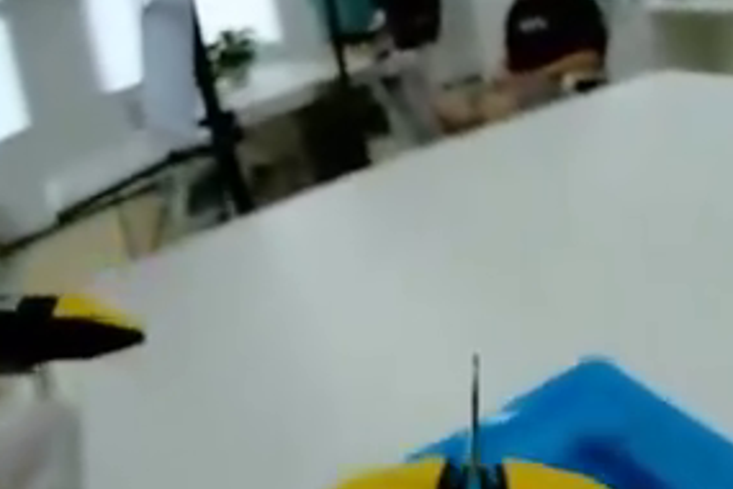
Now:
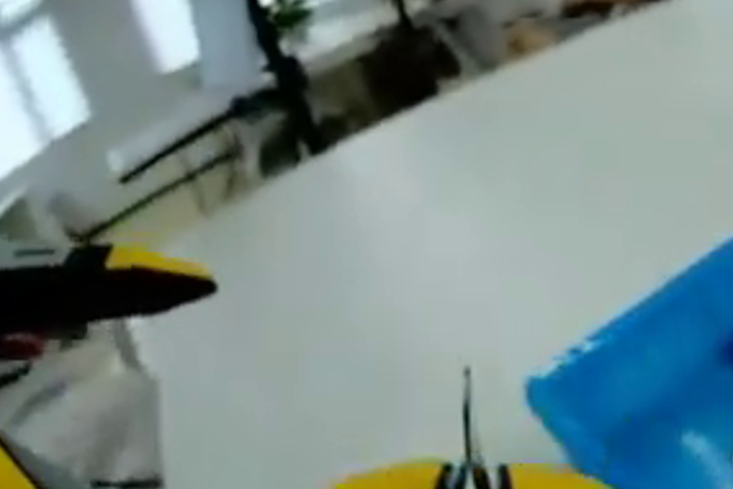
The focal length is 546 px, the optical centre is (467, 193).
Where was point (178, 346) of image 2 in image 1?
[107, 386]
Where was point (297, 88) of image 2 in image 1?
[230, 143]
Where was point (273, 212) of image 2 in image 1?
[200, 267]
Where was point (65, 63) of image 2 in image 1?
[12, 66]
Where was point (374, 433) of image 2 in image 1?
[276, 488]
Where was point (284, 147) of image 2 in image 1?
[211, 191]
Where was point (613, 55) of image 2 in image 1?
[533, 147]
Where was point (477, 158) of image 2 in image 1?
[390, 240]
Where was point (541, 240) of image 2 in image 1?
[436, 330]
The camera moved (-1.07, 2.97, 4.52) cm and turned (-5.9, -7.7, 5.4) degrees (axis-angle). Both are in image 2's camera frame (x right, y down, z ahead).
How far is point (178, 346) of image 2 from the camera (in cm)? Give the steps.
Same point in image 1: (107, 386)
Lens distortion: too large to triangulate
Depth by eye ≈ 39.3 cm
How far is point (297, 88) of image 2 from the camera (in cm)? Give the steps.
Same point in image 1: (230, 143)
Lens distortion: too large to triangulate
Depth by eye ≈ 87.1 cm
